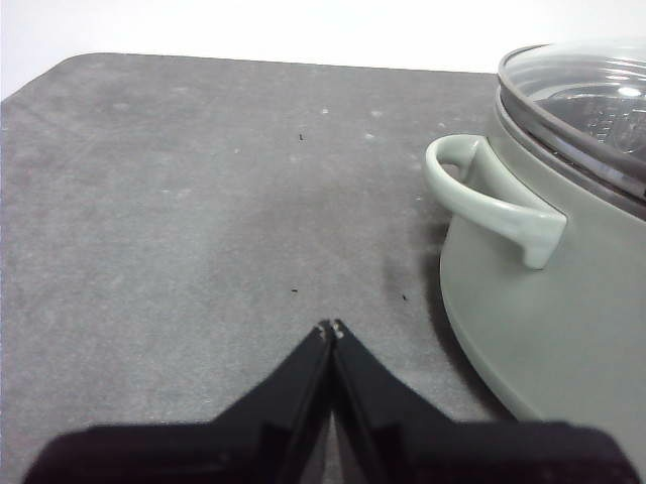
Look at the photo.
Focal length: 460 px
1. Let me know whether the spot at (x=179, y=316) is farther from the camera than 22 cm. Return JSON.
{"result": true}
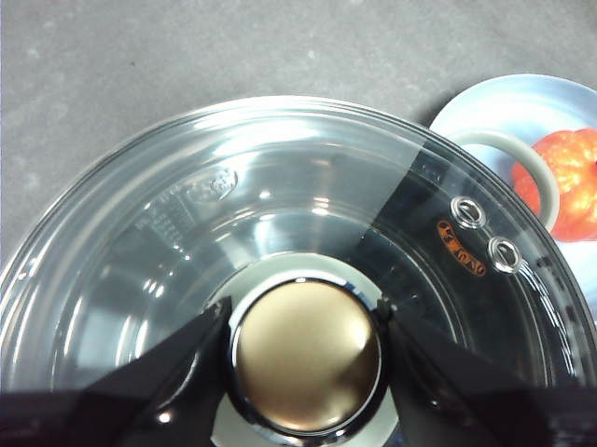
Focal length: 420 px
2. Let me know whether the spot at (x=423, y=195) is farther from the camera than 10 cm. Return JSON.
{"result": true}
